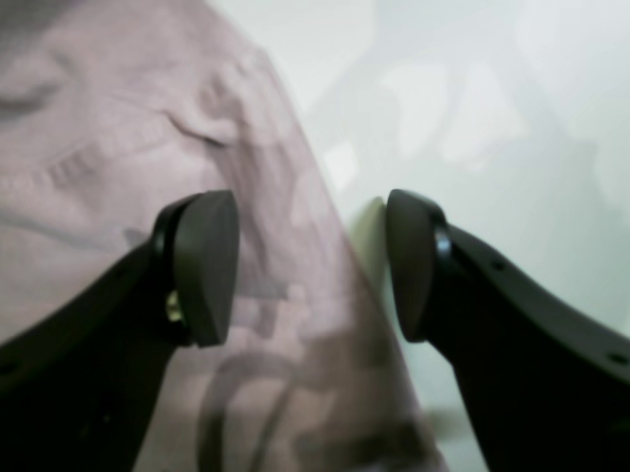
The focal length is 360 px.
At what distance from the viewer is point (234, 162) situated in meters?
0.126

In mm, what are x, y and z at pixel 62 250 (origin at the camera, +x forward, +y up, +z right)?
(130, -5, -93)

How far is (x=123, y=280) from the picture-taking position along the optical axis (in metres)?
0.074

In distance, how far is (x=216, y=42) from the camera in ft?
0.392

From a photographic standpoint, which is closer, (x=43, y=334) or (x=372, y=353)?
(x=43, y=334)

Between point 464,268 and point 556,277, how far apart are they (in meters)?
0.079

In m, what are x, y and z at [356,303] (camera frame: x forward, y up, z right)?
(0.135, -0.025, 0.016)

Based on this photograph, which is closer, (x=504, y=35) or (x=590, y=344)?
(x=590, y=344)

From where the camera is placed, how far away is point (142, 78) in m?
0.123

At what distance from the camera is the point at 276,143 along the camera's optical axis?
124 millimetres

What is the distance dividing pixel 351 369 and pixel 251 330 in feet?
0.134

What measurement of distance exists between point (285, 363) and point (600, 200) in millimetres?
126

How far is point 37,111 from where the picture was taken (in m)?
0.125

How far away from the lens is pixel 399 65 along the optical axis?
11.8cm

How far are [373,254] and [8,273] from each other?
0.449 feet

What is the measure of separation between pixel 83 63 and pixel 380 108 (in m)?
0.104

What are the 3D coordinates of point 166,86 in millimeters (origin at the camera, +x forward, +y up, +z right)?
(123, 52, -51)

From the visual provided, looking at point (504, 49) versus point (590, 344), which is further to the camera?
point (504, 49)

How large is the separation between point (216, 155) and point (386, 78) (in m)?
0.064

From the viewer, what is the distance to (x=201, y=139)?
0.126m

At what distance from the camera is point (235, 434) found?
5.57 inches
